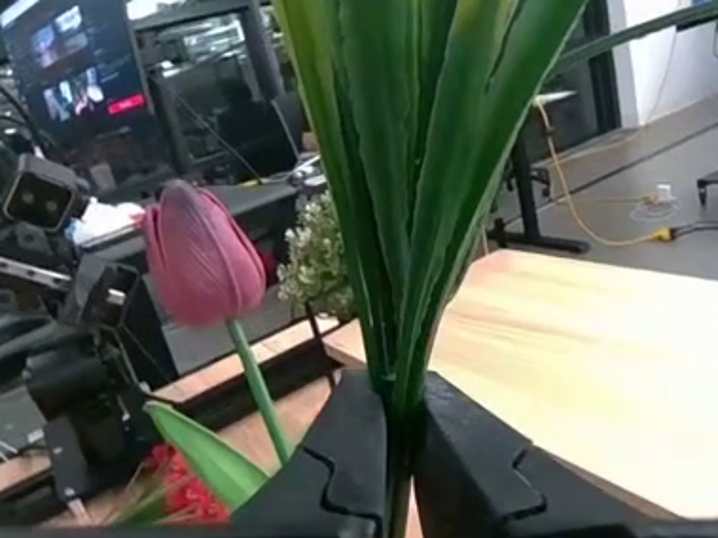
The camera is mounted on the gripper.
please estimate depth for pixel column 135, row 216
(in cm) 123.2cm
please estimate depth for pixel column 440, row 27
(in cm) 8.0cm
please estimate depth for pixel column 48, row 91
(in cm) 131.3cm
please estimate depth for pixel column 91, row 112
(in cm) 121.4cm
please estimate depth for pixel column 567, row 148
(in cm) 492.2cm
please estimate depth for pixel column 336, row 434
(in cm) 7.8cm
